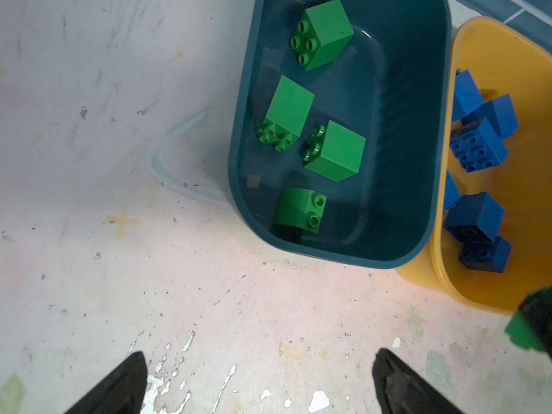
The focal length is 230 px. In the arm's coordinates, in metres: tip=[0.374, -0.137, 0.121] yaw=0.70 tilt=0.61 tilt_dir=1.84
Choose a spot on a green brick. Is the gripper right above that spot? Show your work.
Green brick: at (333, 156)
Where the gripper would land: (221, 297)
Error right in the image ~ 0.089 m
Error up in the image ~ 0.112 m
Image right, in the arm's axes = (cos(yaw), sin(yaw)) = (cos(0.70), sin(0.70)) = (0.765, 0.644)
Image up, in the arm's axes = (-sin(yaw), cos(yaw)) = (-0.644, 0.765)
Move = error right * image right + error up * image up = 0.089 * (0.765, 0.644) + 0.112 * (-0.644, 0.765) = (-0.004, 0.143) m
New position = tip + move = (0.374, -0.137) + (-0.004, 0.143) = (0.370, 0.006) m
Distance to move = sqrt((-0.004)**2 + 0.143**2) = 0.143 m
Lined up (within 0.02 m)? 0.143 >= 0.02, so no
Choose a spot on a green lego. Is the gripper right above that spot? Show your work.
Green lego: at (321, 39)
Where the gripper would land: (221, 297)
Error right in the image ~ 0.079 m
Error up in the image ~ 0.207 m
Image right, in the arm's axes = (cos(yaw), sin(yaw)) = (cos(0.70), sin(0.70)) = (0.765, 0.644)
Image up, in the arm's axes = (-sin(yaw), cos(yaw)) = (-0.644, 0.765)
Move = error right * image right + error up * image up = 0.079 * (0.765, 0.644) + 0.207 * (-0.644, 0.765) = (-0.073, 0.209) m
New position = tip + move = (0.374, -0.137) + (-0.073, 0.209) = (0.301, 0.072) m
Distance to move = sqrt((-0.073)**2 + 0.209**2) = 0.221 m
Lined up (within 0.02 m)? 0.221 >= 0.02, so no
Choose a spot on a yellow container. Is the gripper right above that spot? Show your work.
Yellow container: at (531, 184)
Where the gripper would land: (221, 297)
Error right in the image ~ 0.326 m
Error up in the image ~ 0.102 m
Image right, in the arm's axes = (cos(yaw), sin(yaw)) = (cos(0.70), sin(0.70)) = (0.765, 0.644)
Image up, in the arm's axes = (-sin(yaw), cos(yaw)) = (-0.644, 0.765)
Move = error right * image right + error up * image up = 0.326 * (0.765, 0.644) + 0.102 * (-0.644, 0.765) = (0.184, 0.288) m
New position = tip + move = (0.374, -0.137) + (0.184, 0.288) = (0.558, 0.151) m
Distance to move = sqrt(0.184**2 + 0.288**2) = 0.342 m
Lined up (within 0.02 m)? 0.342 >= 0.02, so no
